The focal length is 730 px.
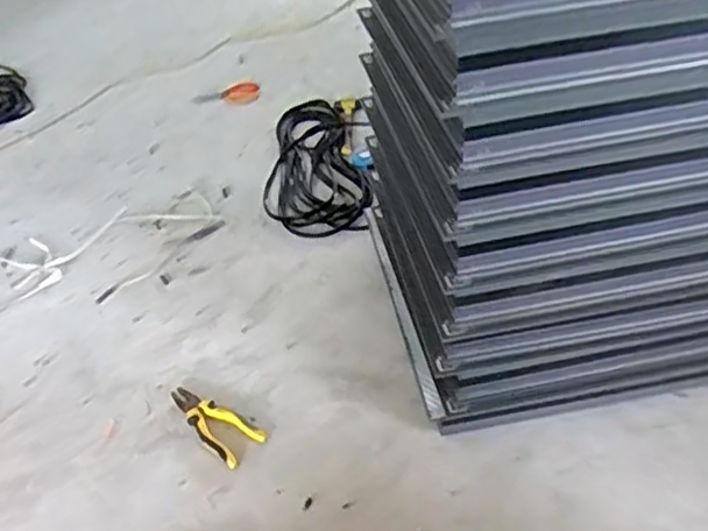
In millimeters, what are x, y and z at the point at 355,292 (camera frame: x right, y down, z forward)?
(3, 50, 1336)

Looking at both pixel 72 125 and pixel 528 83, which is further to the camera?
pixel 72 125

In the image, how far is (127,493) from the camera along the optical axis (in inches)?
41.28

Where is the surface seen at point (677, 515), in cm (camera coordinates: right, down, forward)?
(43.9, 33.9, 98.6)

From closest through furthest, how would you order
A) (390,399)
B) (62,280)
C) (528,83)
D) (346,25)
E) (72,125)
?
(528,83) < (390,399) < (62,280) < (72,125) < (346,25)

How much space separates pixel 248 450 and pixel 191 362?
0.231 meters

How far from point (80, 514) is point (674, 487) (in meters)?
0.837

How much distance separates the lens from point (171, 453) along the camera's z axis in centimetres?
110.3

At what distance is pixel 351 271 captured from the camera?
1.384 m

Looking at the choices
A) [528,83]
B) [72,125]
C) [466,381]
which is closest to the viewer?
[528,83]

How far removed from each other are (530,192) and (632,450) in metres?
0.479

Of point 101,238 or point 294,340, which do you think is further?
point 101,238

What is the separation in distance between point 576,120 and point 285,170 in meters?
0.977

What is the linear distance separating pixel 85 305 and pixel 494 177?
2.939 feet

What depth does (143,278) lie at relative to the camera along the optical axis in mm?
1434

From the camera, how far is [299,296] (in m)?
1.365

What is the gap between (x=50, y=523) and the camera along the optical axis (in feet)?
3.385

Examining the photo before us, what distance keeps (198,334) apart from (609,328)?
70.6cm

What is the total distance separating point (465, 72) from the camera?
724 mm

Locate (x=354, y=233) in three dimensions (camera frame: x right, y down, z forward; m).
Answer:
(0.001, -0.066, 1.487)

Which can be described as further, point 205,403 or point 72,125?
point 72,125

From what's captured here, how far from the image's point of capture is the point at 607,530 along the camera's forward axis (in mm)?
990

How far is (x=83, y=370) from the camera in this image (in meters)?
1.239
